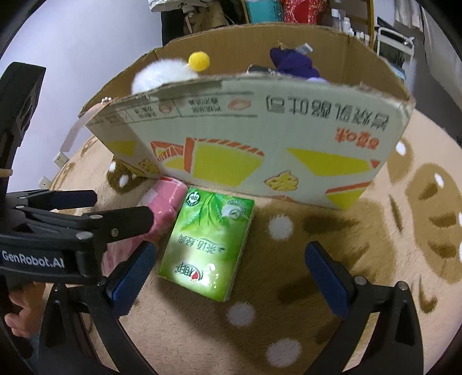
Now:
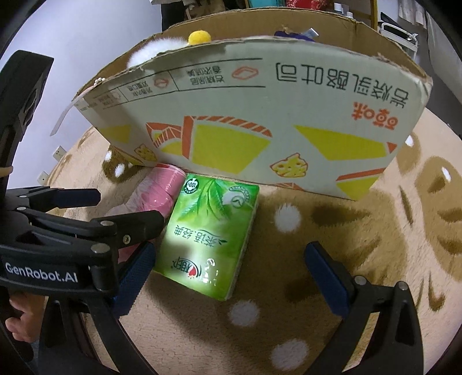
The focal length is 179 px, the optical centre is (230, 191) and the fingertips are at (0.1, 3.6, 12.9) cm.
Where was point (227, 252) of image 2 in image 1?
[225, 258]
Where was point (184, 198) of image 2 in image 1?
[187, 210]
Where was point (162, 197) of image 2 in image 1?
[166, 208]
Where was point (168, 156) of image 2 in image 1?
[171, 170]
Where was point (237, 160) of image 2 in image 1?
[234, 176]
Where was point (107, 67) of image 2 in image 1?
[111, 82]
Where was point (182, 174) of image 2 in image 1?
[184, 187]
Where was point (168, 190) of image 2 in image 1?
[171, 202]
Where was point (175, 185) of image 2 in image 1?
[178, 197]
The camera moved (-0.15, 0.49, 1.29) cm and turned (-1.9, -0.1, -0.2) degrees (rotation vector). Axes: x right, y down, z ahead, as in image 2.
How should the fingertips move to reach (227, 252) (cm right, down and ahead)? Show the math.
Same point in image 1: (225, 258)
Lens distortion: small
With the camera's turn undone = (225, 258) rotated by (1.9, 0.1, 0.2) degrees = (225, 251)
Parallax in x = 225 − 227 = -2 px, too small to triangulate
Estimated depth ≈ 9.5 cm
Right of the camera ≈ -0.2 cm
Down from the camera ≈ 3.4 cm
From the fingertips = (right, down, depth) − fingertips = (-0.2, 3.4, 9.5) − (0.1, 3.6, 12.9) = (-0.3, -0.2, -3.4) cm
Between the fingers? maybe
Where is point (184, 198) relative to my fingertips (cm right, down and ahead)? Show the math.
Same point in image 1: (187, 210)
Lens distortion: small
With the camera's turn undone = (187, 210) rotated by (1.9, 0.1, 0.2) degrees = (187, 204)
Parallax in y = 204 − 198 = 6 px, too small to triangulate
Estimated depth ≈ 11.4 cm
Right of the camera = (x − centre x) × depth ÷ focal length = (184 − 230) × 11.4 ÷ 179 = -2.9 cm
Down from the camera = (y − centre y) × depth ÷ focal length = (198 − 191) × 11.4 ÷ 179 = 0.4 cm
From the fingertips = (right, down, depth) − fingertips = (-2.9, 0.4, 11.4) − (0.1, 3.6, 12.9) = (-3.0, -3.2, -1.5) cm
Between the fingers? no
